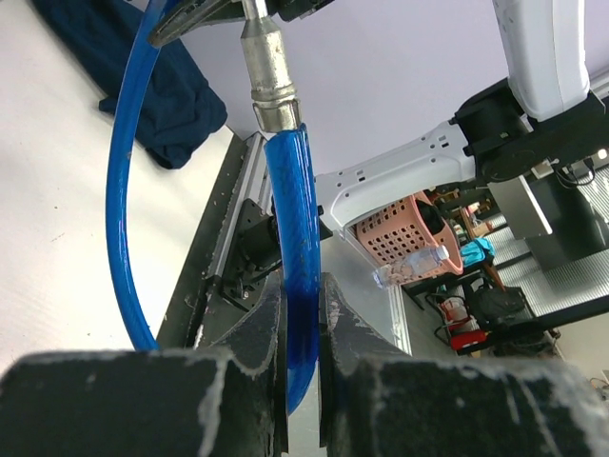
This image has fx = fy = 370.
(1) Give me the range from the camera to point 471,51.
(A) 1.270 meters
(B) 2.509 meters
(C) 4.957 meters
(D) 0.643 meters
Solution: D
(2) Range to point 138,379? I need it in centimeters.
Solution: 3.2 centimeters
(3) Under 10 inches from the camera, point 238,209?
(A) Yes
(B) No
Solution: B
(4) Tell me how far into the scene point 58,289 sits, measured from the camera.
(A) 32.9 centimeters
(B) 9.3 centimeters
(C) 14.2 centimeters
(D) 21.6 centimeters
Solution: A
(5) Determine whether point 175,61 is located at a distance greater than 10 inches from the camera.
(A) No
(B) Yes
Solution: B
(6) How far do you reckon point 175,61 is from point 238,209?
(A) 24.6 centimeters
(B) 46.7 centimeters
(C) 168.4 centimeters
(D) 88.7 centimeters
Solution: A
